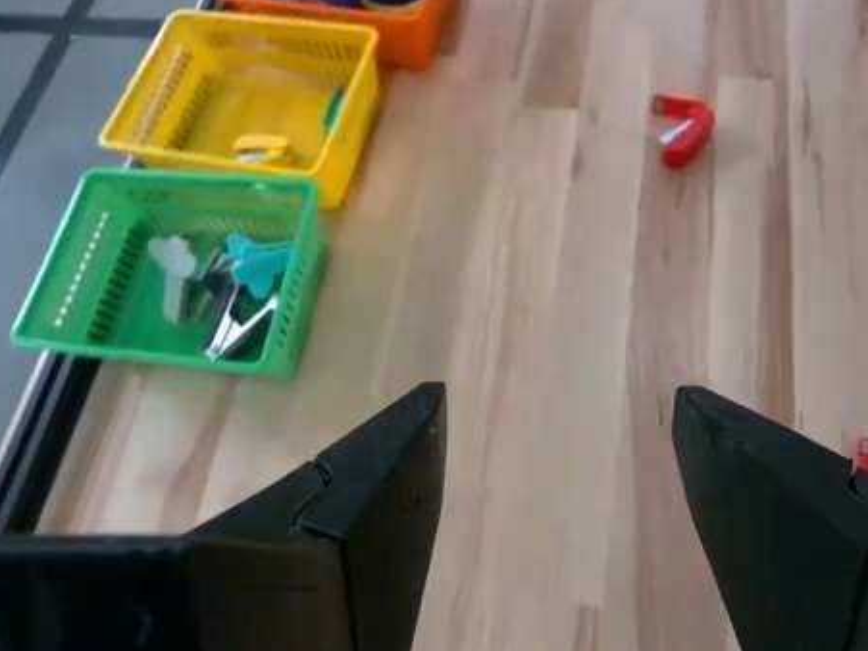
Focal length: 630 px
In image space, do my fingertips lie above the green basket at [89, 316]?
no

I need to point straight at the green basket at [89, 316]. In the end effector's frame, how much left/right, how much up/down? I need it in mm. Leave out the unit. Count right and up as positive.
-262, -72

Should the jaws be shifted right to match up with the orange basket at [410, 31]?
no

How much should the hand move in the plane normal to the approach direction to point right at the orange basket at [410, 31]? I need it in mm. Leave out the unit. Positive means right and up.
-74, 91

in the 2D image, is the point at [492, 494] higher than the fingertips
no

